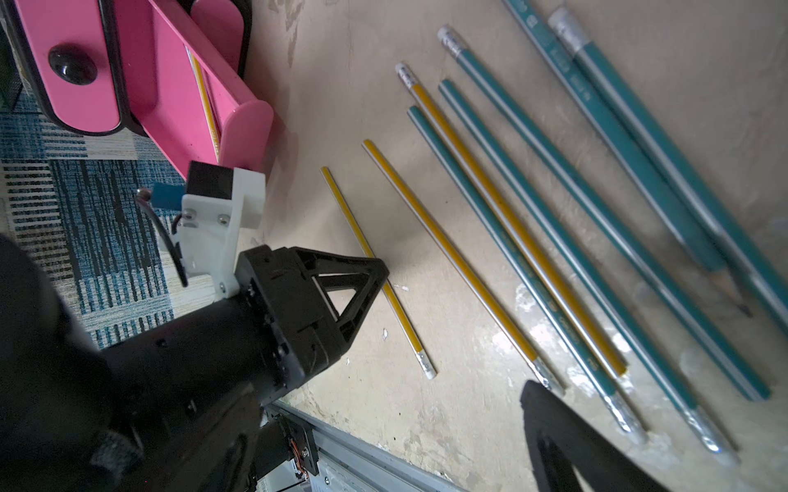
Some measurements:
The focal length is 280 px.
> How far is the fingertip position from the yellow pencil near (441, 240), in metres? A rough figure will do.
0.10 metres.
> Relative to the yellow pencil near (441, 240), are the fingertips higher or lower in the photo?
Lower.
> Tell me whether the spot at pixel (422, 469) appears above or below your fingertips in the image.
Below.
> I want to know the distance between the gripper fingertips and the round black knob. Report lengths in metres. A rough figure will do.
0.39 metres.
